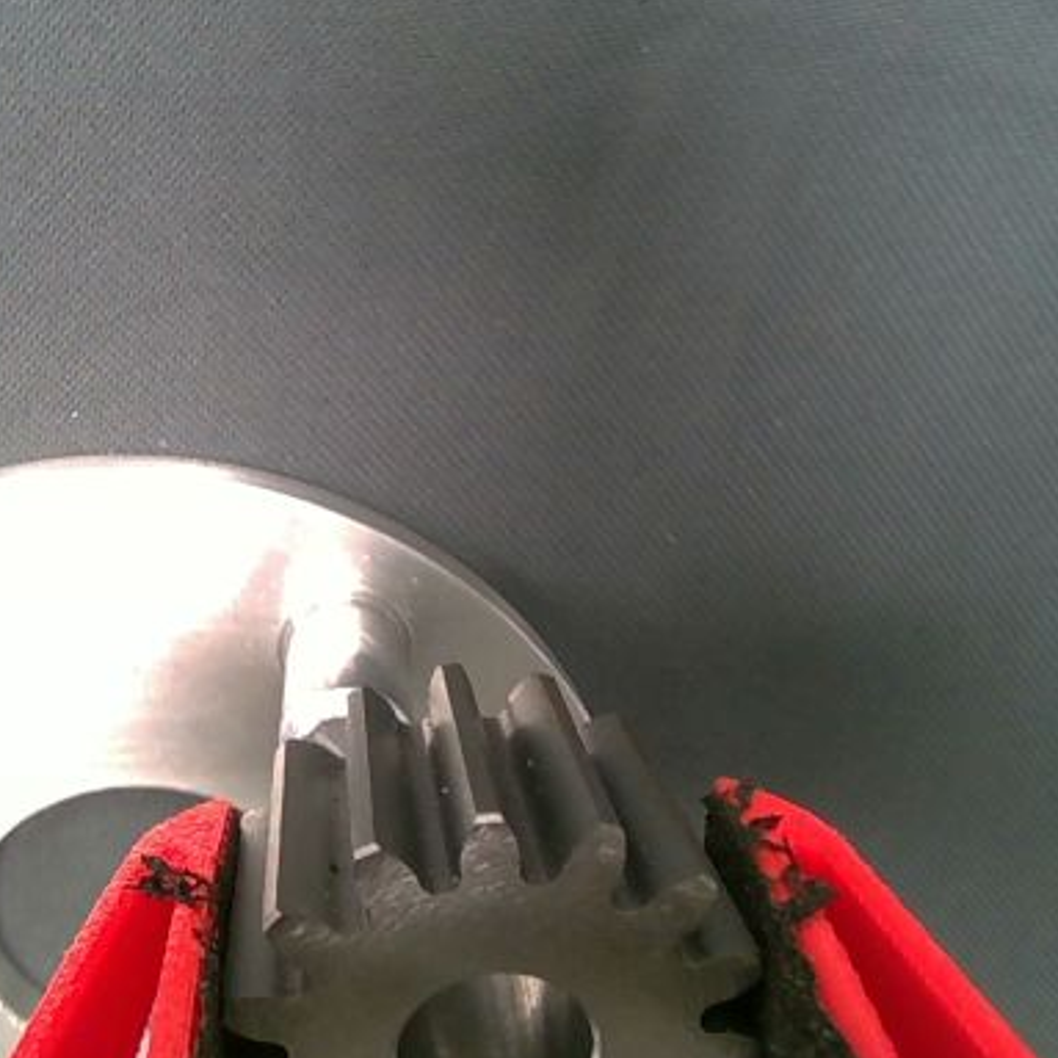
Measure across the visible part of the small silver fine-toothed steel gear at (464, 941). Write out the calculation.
Actual size ≈ 3.8 cm
Opposite edges: (233, 941), (749, 941)
Size in pixels = 749 - 233 = 516 px
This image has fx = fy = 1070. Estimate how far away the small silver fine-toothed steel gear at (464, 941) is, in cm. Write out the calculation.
Depth = focal length * actual size / size in pixels = 1070 * 3.8 / 516 = 7.9 cm
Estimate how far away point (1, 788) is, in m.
0.142
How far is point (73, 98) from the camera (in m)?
0.118
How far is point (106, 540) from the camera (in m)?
0.131
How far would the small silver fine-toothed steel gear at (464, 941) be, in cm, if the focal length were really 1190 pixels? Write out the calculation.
Depth = focal length * actual size / size in pixels = 1190 * 3.8 / 516 = 8.8 cm
